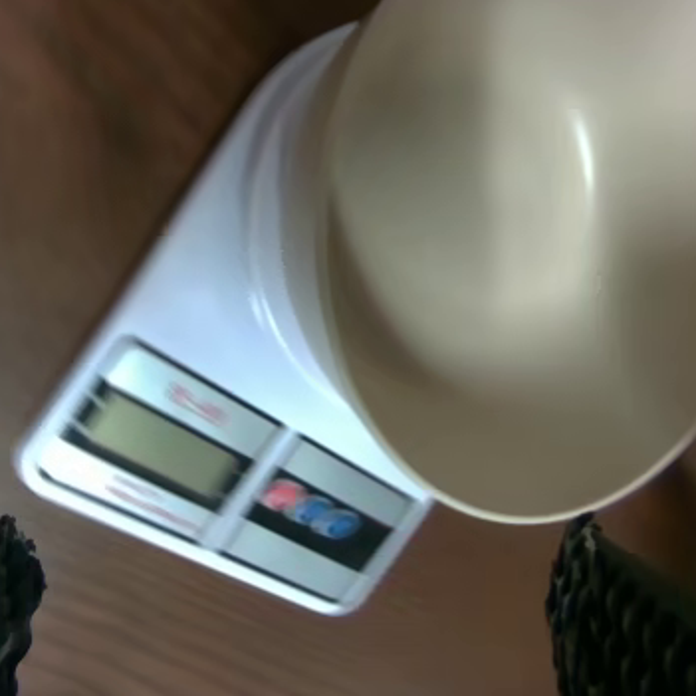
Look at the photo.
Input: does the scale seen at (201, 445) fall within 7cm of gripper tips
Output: no
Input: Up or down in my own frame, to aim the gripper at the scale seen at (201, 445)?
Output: down
